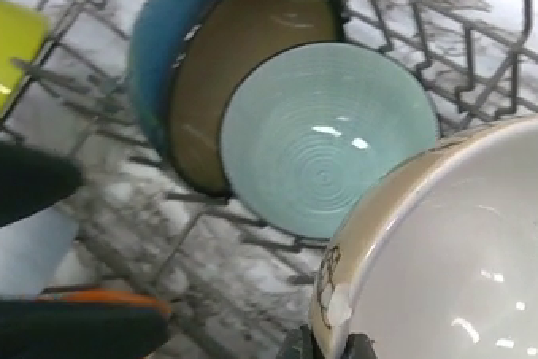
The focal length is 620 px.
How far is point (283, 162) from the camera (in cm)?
34.4
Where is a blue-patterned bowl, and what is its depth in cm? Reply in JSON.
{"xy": [226, 11], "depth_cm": 27.4}
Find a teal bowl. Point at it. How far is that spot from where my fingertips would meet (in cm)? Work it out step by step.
Where the fingertips would meet: at (339, 348), depth ≈ 14.9 cm
Teal bowl: at (324, 118), depth ≈ 34.6 cm
Ahead = object depth − fingertip depth = 34.6 − 14.9 = 19.7 cm
Right of the fingertips ≈ -1.6 cm
Down from the fingertips ≈ -10.2 cm
Total distance = √(ahead² + right² + down²) = √(19.7² + (-1.6)² + (-10.2)²) = 22.2 cm
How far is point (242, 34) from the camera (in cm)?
29.9
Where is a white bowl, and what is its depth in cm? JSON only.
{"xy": [529, 270], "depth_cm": 17.8}
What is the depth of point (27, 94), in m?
0.451
